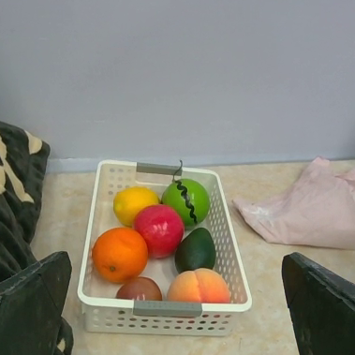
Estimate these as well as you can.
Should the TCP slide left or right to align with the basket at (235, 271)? Right, I think.
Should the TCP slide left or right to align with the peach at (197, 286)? Right, I think.
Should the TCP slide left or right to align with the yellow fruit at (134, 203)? Left, I think.
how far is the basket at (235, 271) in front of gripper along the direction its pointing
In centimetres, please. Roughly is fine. The basket at (235, 271): 18 centimetres.
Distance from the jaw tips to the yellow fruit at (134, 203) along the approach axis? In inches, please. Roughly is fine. The yellow fruit at (134, 203): 12 inches.
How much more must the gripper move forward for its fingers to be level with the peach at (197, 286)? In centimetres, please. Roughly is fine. About 15 centimetres, forward only.
